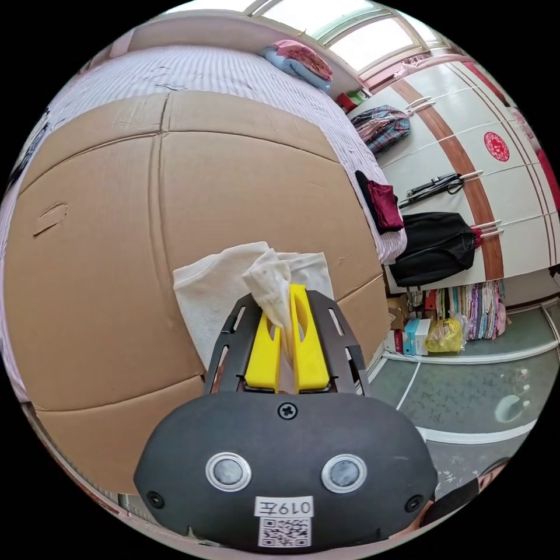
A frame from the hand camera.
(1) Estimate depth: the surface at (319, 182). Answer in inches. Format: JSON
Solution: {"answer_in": 21}
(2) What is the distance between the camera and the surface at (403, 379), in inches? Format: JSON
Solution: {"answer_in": 58}
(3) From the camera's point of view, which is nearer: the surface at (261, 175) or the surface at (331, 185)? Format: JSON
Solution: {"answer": "surface at (261, 175)"}
